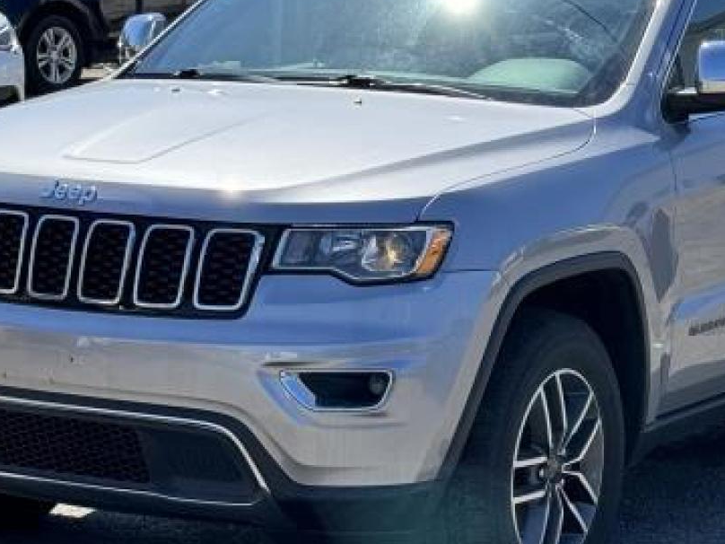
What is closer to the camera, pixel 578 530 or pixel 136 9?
pixel 578 530

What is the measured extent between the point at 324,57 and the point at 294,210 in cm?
141

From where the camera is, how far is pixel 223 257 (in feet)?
17.7

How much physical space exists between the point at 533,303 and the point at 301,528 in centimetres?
88

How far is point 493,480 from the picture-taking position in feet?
18.3

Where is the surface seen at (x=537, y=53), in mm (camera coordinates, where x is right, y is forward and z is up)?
(471, 6501, 590)

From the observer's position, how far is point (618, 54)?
6.46m

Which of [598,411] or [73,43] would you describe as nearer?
[598,411]

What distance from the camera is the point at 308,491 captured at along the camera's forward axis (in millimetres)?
5361

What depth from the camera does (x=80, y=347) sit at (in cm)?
539

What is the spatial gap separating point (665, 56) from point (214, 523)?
69.5 inches

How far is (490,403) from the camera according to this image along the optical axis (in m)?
5.61

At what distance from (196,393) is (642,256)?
1.40 meters

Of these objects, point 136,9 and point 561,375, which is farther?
point 136,9

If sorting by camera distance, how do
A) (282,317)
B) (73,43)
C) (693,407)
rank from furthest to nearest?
(73,43) > (693,407) > (282,317)

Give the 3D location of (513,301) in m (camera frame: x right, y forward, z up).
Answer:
(0.35, 5.57, -0.07)

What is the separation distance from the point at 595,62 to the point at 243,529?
164 centimetres

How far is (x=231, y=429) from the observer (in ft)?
17.4

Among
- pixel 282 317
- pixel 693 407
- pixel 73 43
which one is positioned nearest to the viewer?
pixel 282 317

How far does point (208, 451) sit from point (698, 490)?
2486 mm

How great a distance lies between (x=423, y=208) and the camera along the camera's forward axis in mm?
5440

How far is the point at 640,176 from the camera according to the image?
6155 mm

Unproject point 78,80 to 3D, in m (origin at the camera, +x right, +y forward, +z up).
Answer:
(-2.45, 20.90, 1.66)
